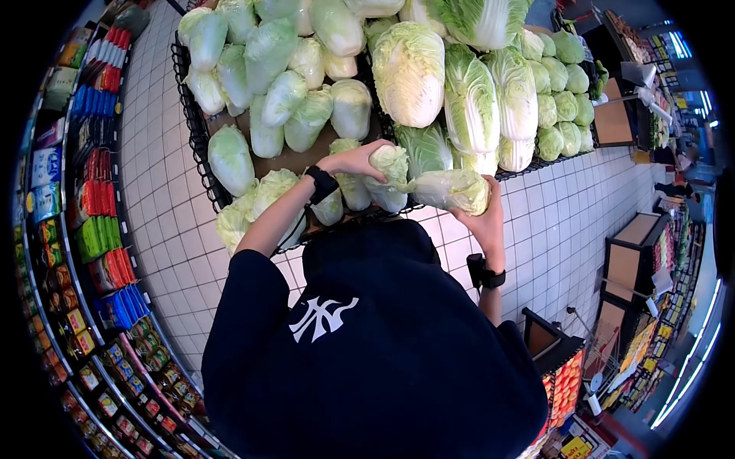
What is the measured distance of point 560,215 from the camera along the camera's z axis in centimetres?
168.6

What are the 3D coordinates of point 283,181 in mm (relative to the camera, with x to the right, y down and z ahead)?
(-223, -111, 554)

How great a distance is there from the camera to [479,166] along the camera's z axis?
0.603m

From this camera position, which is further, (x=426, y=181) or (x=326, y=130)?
(x=326, y=130)

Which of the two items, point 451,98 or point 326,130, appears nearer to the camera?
point 451,98

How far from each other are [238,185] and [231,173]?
0.119ft

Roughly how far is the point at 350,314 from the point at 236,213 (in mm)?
405

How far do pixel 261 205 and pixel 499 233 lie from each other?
1.646 ft

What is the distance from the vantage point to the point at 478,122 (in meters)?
0.438

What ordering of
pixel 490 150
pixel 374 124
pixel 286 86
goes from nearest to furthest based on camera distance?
pixel 286 86, pixel 490 150, pixel 374 124

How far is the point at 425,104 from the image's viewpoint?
17.02 inches

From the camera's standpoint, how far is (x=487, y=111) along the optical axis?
16.71 inches

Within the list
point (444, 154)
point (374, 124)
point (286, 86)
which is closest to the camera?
point (286, 86)

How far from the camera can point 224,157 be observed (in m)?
0.492

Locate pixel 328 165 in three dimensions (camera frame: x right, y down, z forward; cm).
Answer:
(-8.4, -11.7, 43.8)

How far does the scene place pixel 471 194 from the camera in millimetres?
393

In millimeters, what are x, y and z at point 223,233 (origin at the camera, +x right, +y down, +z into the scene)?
(-350, 16, 473)

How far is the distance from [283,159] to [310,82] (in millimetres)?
234

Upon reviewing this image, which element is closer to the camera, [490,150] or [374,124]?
[490,150]

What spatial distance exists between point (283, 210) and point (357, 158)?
18.4 centimetres

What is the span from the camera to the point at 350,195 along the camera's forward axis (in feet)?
2.066

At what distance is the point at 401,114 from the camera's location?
474 millimetres

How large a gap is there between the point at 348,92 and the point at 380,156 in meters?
0.186
